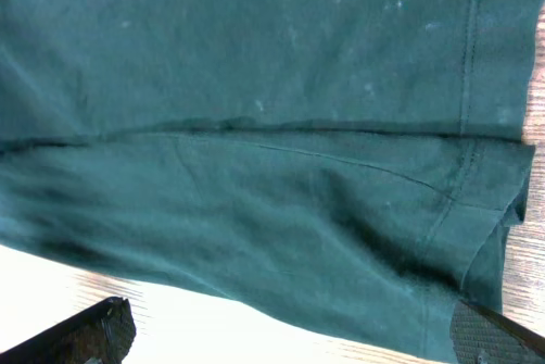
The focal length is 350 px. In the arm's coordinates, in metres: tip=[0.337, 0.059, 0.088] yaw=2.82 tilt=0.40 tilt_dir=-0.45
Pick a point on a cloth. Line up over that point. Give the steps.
Cloth: at (253, 150)
Spot straight below the gripper: (367, 188)
Error right in the image ≈ -0.066 m
Error up in the image ≈ 0.013 m
Image right, in the arm's axes = (cos(yaw), sin(yaw)) = (cos(2.82), sin(2.82)) = (-0.949, 0.316)
Image up, in the arm's axes = (-sin(yaw), cos(yaw)) = (-0.316, -0.949)
Move = error right · image right + error up · image up = -0.066 · (-0.949, 0.316) + 0.013 · (-0.316, -0.949) = (0.059, -0.033) m
New position = tip + move = (0.337, 0.059) + (0.059, -0.033) = (0.396, 0.026) m
Length of the move = √(0.059² + (-0.033)²) = 0.068 m
Lined up before moving (within 0.02 m)? 0.068 ≥ 0.02, so no
